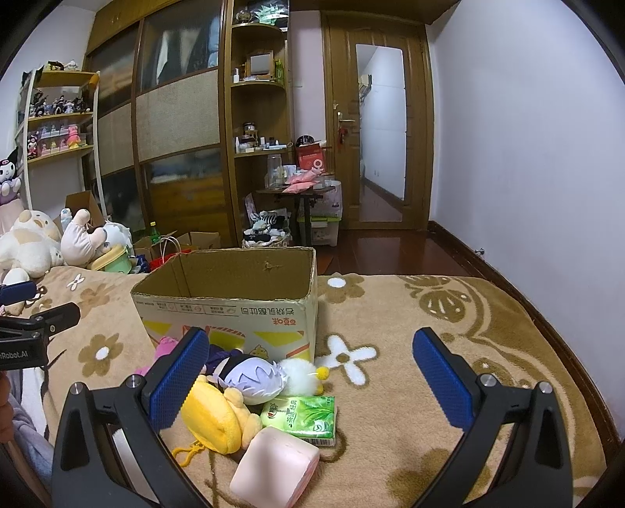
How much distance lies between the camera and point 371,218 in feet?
6.77

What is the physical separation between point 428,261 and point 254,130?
1.46 metres

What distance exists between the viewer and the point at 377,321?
0.36 metres

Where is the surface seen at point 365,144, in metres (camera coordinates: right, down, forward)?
(0.444, -0.946, 1.788)

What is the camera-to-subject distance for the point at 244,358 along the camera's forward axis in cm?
22.1

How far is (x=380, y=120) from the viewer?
5.519 ft

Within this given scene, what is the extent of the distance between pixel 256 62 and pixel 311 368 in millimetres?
1693

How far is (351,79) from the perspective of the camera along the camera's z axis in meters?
1.50

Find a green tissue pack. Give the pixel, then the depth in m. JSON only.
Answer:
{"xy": [303, 418], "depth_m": 0.194}

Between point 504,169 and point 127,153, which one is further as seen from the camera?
point 127,153

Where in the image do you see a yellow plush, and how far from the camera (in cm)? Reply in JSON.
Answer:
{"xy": [213, 418], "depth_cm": 15.7}

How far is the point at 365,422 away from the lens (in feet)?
0.69

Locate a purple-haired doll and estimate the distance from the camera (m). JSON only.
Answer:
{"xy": [252, 377], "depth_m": 0.197}

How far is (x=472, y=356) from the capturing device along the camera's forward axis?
26.0 centimetres

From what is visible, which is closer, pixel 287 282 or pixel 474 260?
pixel 287 282

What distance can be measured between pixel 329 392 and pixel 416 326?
169 mm

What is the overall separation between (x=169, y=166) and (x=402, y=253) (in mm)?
1737

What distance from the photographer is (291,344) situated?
262mm

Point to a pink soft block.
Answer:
(274, 469)

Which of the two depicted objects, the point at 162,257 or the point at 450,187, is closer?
the point at 162,257

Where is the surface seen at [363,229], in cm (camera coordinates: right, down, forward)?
(45.4, -26.8, 207.6)
